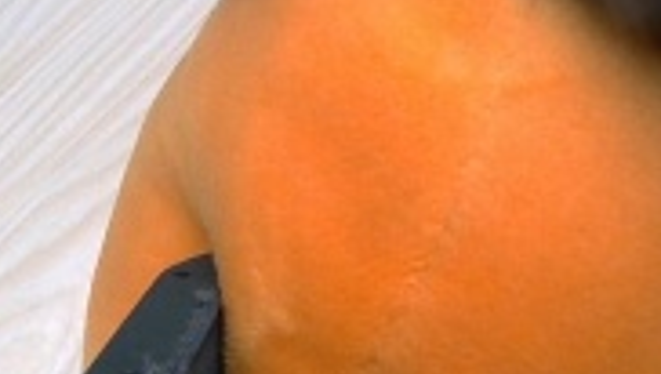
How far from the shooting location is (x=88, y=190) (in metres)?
0.26

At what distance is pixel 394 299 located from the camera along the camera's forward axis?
2.84 inches

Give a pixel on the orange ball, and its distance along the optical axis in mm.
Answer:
(473,292), 71 mm

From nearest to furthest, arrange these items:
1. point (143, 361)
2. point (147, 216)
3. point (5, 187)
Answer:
1. point (143, 361)
2. point (147, 216)
3. point (5, 187)

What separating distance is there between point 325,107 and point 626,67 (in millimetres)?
29

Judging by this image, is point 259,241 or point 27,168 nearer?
point 259,241

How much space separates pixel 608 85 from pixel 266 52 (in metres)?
0.03

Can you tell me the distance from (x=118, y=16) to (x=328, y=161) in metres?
0.29

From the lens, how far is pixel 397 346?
72 mm

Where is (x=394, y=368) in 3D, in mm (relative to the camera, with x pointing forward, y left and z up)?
(72, -6, -17)

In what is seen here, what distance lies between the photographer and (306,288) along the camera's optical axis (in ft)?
0.25

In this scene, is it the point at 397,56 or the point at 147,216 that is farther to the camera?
the point at 147,216

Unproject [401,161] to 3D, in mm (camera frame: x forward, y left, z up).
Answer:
(74, -7, 2)

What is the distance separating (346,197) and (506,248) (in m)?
0.02

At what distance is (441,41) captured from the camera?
75mm

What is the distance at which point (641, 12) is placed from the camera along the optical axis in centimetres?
7.5

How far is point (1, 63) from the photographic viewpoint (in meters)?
0.33

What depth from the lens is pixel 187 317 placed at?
7.9cm
